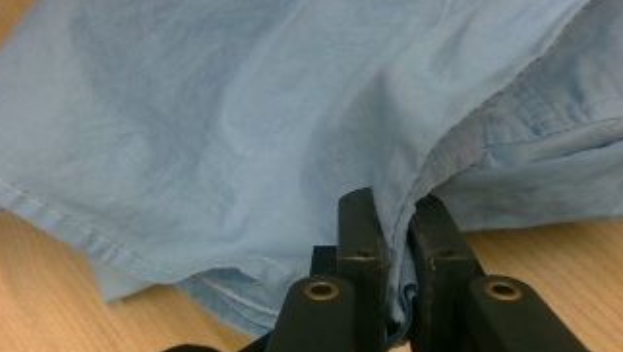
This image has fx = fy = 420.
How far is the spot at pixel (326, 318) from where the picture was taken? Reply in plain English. The camera is 63 millimetres from the spot at pixel (326, 318).
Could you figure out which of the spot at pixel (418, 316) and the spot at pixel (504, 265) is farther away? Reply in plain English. The spot at pixel (504, 265), it's more distant.
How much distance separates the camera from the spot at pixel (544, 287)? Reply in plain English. 148 millimetres, roughly.
